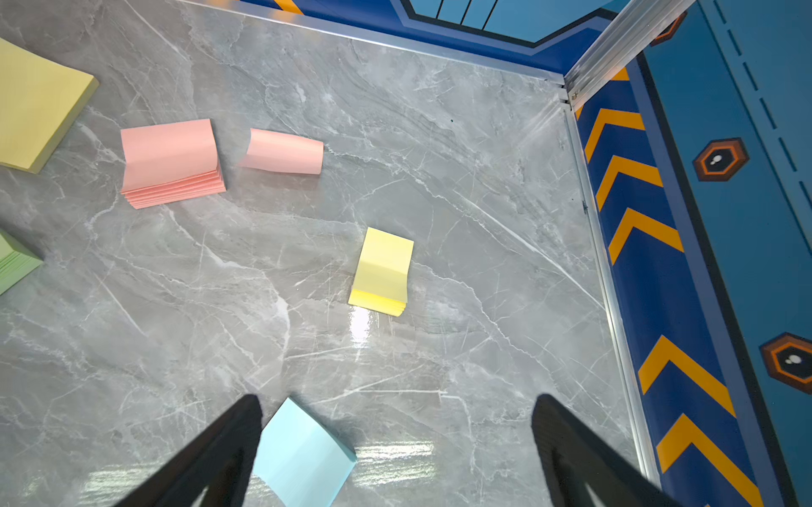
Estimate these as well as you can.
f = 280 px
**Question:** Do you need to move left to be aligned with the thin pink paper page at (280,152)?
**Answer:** yep

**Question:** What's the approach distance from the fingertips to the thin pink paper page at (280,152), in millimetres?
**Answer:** about 248 mm

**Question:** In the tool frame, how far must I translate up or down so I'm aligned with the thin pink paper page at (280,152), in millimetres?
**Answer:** 38 mm up

